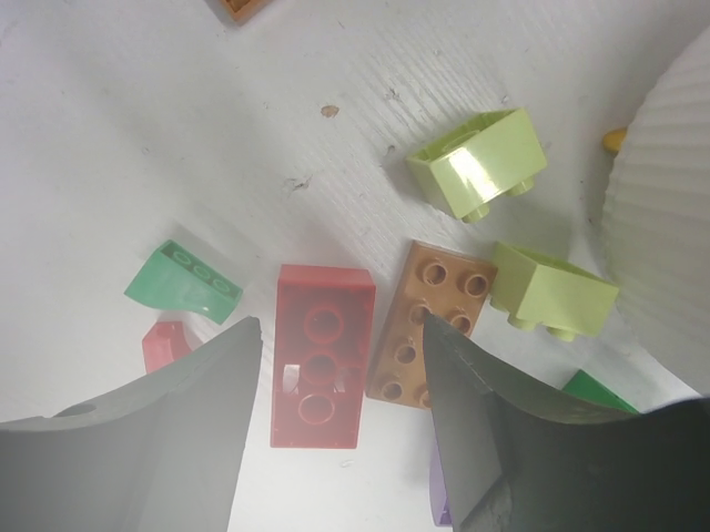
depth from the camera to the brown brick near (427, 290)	16 cm
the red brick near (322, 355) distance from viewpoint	15 cm
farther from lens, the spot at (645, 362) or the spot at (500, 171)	The spot at (645, 362)
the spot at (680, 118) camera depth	12 cm
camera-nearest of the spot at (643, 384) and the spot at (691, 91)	The spot at (691, 91)
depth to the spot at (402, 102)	15 cm
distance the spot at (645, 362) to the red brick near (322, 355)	14 cm
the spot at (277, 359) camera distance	15 cm
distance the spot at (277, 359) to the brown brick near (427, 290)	6 cm
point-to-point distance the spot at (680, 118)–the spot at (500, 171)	5 cm
